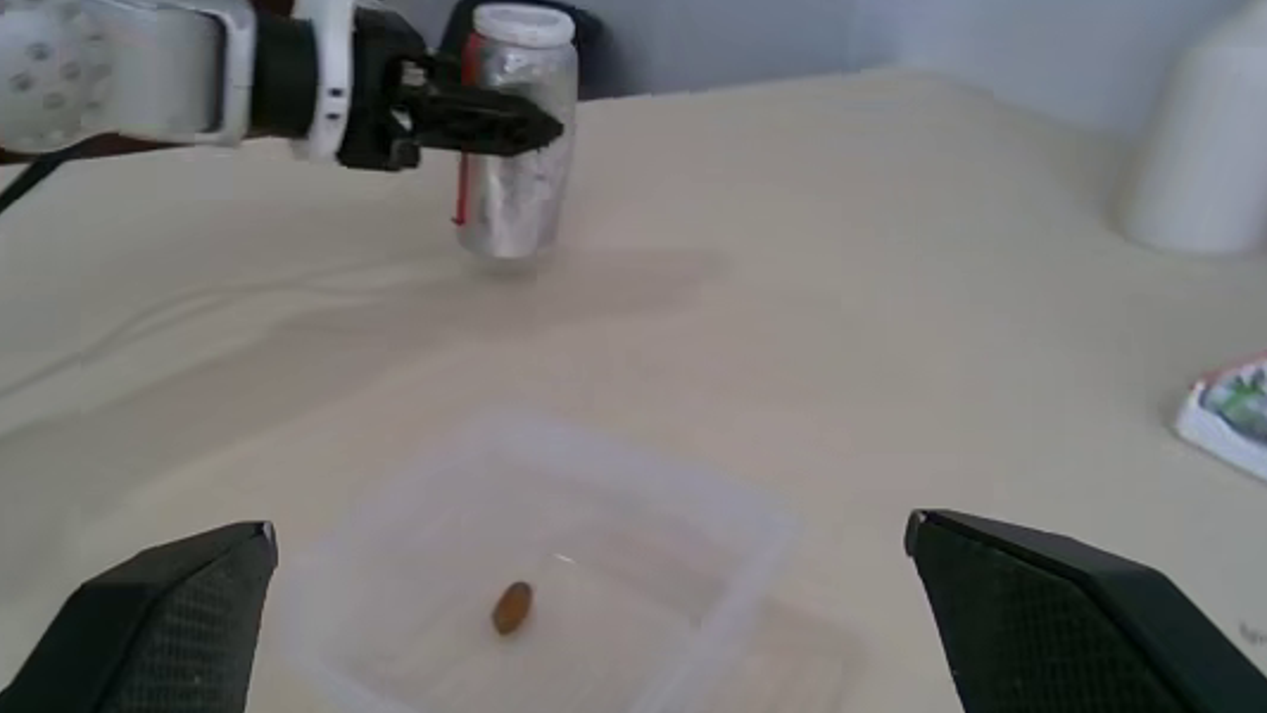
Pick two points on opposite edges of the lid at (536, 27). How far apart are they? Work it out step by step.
True span ≈ 4.5 cm
Edge pixels: (473, 19), (575, 32)
Span in the image = √((575 − 473)² + (32 − 19)²) = 103 px
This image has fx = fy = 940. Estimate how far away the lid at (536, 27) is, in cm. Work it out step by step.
Depth = focal length × true span / span in the image = 940 × 4.5 / 103 = 41.1 cm
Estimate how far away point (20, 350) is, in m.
0.419
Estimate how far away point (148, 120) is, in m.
0.332
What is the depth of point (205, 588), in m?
0.082
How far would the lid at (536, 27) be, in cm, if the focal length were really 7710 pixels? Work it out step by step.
Depth = focal length × true span / span in the image = 7710 × 4.5 / 103 = 336.8 cm
